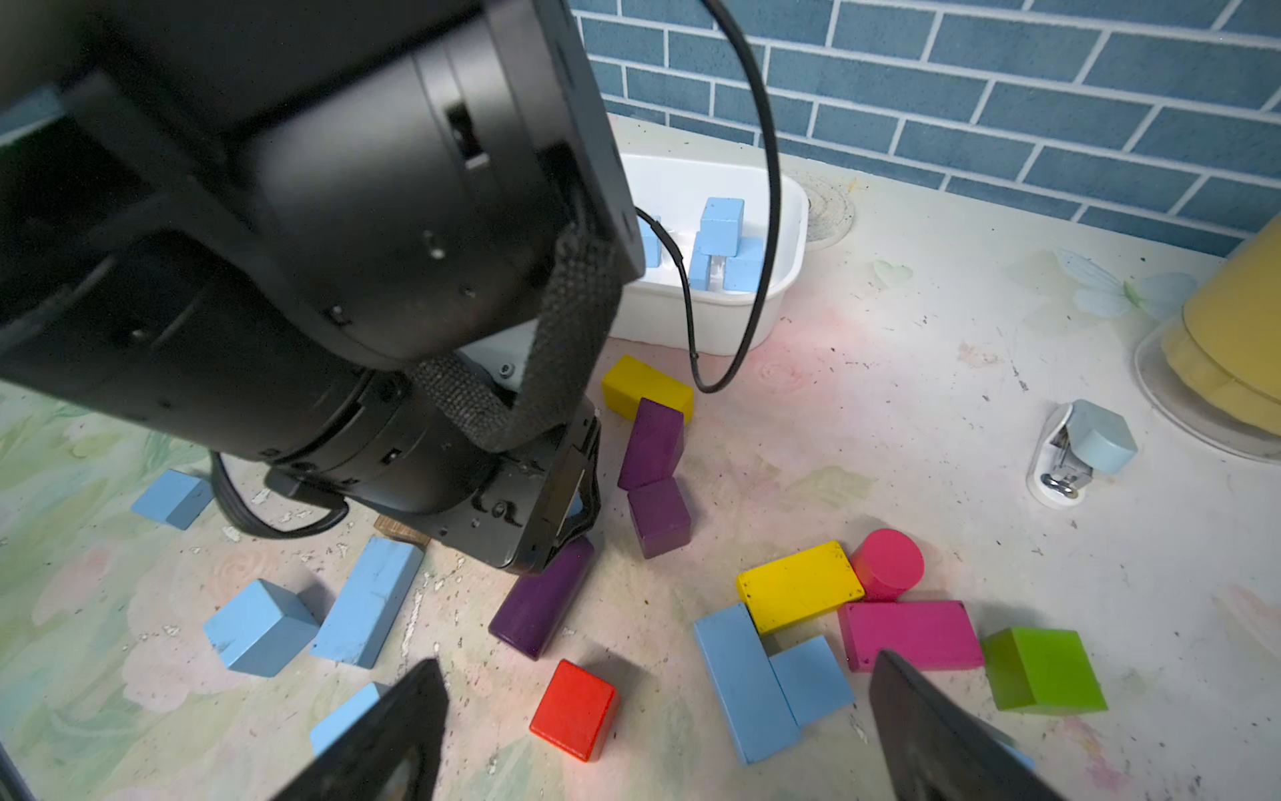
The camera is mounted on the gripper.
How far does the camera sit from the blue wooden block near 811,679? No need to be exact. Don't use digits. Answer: twenty-one centimetres
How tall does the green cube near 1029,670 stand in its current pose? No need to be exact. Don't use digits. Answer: three centimetres
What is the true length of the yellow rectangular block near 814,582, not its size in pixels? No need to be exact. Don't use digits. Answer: six centimetres
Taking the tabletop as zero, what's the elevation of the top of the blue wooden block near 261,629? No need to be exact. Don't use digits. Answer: three centimetres
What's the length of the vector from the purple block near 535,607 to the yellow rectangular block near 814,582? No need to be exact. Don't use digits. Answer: fifteen centimetres
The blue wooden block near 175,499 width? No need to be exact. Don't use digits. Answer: three centimetres
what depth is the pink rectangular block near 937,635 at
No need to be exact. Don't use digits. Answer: twenty-two centimetres
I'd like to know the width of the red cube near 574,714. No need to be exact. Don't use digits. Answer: three centimetres
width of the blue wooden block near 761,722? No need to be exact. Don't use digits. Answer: three centimetres
